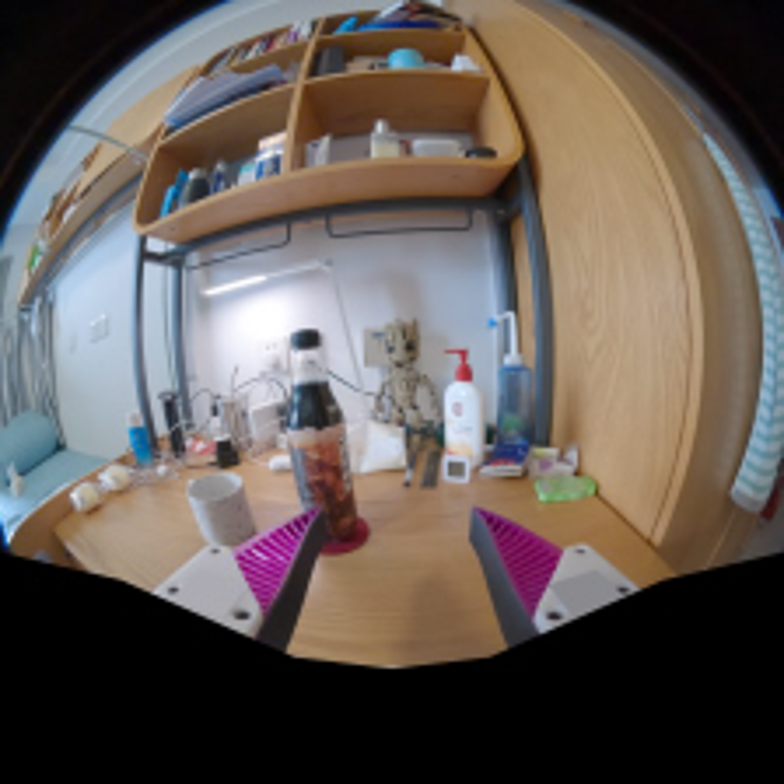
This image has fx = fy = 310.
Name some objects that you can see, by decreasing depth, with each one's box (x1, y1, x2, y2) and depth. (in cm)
- groot figurine: [374, 318, 441, 427]; 58.3 cm
- blue bottle: [490, 312, 536, 444]; 54.3 cm
- white tissue pack: [346, 420, 406, 472]; 52.1 cm
- white pump bottle: [444, 350, 486, 469]; 49.0 cm
- blue bottle: [126, 413, 154, 466]; 47.0 cm
- small white digital clock: [441, 455, 472, 483]; 46.3 cm
- green plastic packet: [536, 476, 598, 500]; 37.6 cm
- red coaster: [318, 518, 371, 556]; 34.7 cm
- cola bottle: [287, 329, 357, 542]; 29.7 cm
- white speckled mug: [186, 472, 256, 546]; 29.4 cm

